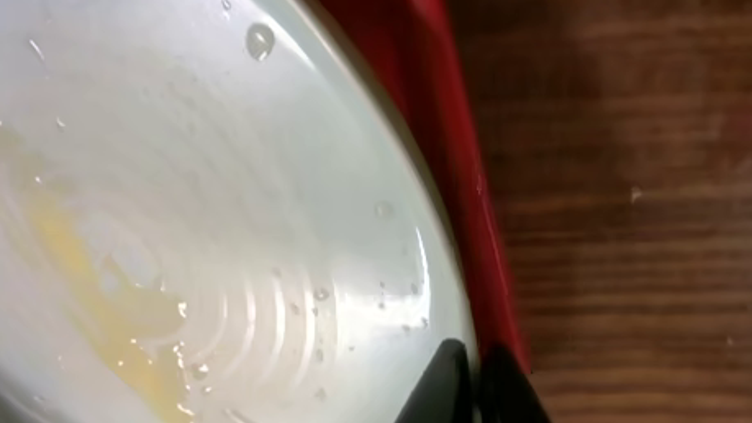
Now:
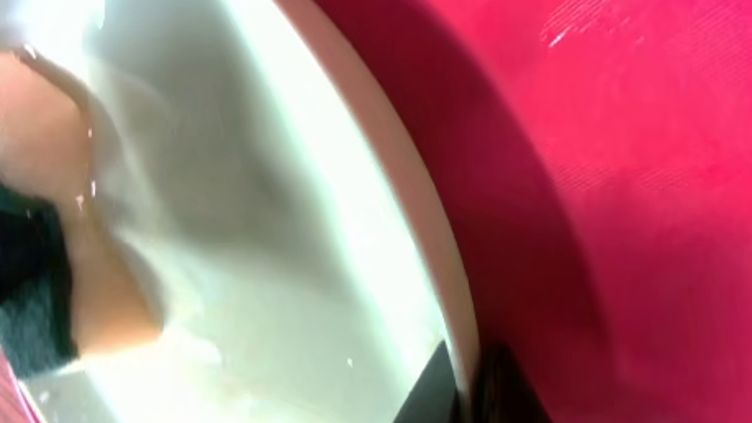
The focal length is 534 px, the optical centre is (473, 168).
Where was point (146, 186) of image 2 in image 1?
out of view
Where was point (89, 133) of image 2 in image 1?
out of view
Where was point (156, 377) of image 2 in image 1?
out of view
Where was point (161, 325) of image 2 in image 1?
out of view
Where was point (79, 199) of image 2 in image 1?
out of view
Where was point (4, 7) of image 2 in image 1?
out of view
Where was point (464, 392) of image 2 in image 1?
on the gripper
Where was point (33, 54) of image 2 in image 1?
out of view
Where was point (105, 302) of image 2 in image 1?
out of view
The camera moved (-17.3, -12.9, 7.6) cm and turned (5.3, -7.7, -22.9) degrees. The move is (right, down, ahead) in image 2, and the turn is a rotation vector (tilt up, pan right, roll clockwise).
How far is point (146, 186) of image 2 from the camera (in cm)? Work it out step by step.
In image 1: out of view, so can't triangulate
Depth ~ 13.4 cm
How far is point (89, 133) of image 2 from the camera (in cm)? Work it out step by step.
In image 1: out of view, so can't triangulate
Depth ~ 14.1 cm
